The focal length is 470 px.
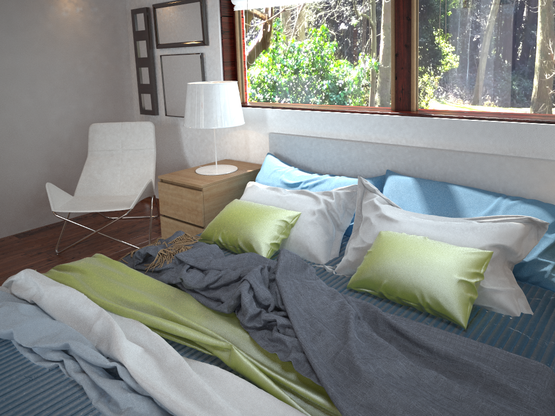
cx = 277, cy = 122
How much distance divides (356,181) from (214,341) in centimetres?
134

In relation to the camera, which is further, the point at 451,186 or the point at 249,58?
the point at 249,58

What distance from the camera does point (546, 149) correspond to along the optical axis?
2.15m

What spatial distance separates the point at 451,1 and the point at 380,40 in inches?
17.7

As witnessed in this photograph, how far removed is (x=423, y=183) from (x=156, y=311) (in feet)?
4.58

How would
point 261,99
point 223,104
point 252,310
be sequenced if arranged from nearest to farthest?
point 252,310
point 223,104
point 261,99

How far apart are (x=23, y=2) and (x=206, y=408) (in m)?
3.27

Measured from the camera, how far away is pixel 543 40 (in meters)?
2.22

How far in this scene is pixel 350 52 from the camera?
291 cm

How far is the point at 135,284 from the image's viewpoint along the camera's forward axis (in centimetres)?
188

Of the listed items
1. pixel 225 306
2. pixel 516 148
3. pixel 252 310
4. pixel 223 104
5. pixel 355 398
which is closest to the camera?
pixel 355 398

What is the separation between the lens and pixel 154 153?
141 inches

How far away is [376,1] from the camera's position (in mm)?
2751

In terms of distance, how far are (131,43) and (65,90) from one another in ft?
2.35

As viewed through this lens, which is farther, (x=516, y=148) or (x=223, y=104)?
(x=223, y=104)

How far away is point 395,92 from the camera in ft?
8.97

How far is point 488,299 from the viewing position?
5.63 feet

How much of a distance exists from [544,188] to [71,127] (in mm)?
3358

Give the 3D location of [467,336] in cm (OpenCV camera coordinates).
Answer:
(63, 71, 158)

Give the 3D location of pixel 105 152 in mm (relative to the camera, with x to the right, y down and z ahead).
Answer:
(-1310, 230, 3600)

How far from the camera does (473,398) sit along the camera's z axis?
3.60 feet

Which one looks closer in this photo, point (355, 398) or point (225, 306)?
point (355, 398)

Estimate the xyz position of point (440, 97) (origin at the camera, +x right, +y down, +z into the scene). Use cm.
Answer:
(89, -14, 257)
